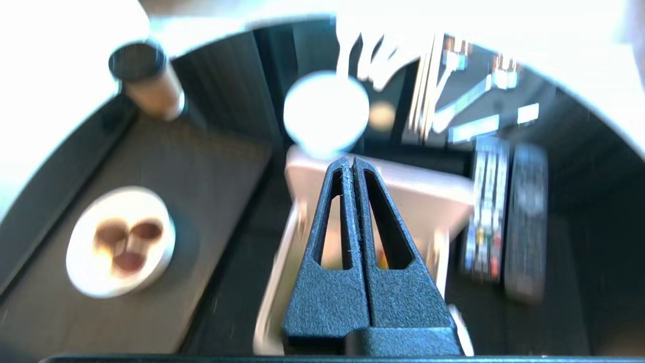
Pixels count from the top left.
which one is more distant the spot at 550,170 or the spot at 596,303 spot at 550,170
Would you say the spot at 59,219 lies more than 29 centimeters from where the camera is? yes
At what distance from the camera does the spot at 349,94 appear? Use cm. Leave out the unit. 45.0
Which of these two is further from the camera: the spot at 269,51, the spot at 81,179? spot at 269,51
What is the direct line distance between the spot at 269,51 and the spot at 349,94? Use cm. Leave out the unit. 18.0
For this image, determine the depth of the spot at 208,157. Use cm. Leave out the unit. 45.0
